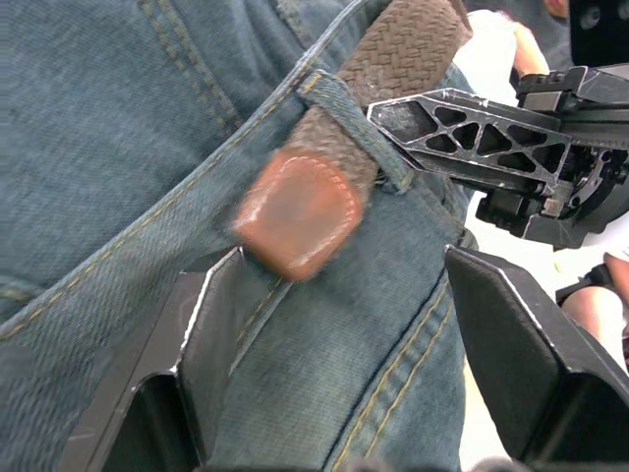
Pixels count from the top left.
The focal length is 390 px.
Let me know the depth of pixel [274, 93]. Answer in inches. 5.0 inches.
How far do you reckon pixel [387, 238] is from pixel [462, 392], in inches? 2.6 inches.
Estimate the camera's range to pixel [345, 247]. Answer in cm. 13.2 centimeters.
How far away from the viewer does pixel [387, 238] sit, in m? 0.144 meters.
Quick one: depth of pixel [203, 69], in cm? 12.2 centimeters.
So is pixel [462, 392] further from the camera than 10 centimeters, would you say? Yes.
